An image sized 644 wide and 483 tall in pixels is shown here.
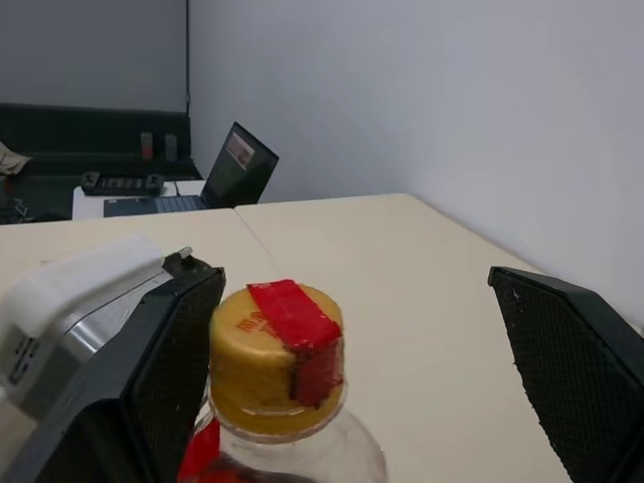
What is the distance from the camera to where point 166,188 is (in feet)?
3.391

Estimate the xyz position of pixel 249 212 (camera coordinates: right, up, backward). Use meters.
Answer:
(-0.113, 0.050, -0.666)

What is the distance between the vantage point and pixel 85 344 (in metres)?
0.095

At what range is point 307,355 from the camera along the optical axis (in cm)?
7.0

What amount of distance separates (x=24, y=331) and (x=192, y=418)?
5.0 cm

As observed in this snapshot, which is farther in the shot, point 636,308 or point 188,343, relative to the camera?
point 636,308

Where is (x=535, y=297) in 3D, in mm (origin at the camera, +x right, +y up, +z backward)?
(46, -11, -81)

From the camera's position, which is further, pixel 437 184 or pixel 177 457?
pixel 437 184

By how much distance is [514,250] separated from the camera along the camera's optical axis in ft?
2.156

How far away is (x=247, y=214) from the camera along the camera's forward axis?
65.6 cm

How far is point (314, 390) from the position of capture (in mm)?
76

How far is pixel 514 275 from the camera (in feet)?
0.299

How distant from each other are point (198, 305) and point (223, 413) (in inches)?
0.88

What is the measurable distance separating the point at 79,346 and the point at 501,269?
0.346 ft

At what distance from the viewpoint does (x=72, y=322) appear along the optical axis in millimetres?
96

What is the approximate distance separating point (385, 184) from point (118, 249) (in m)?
0.823

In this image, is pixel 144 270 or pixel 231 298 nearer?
pixel 231 298
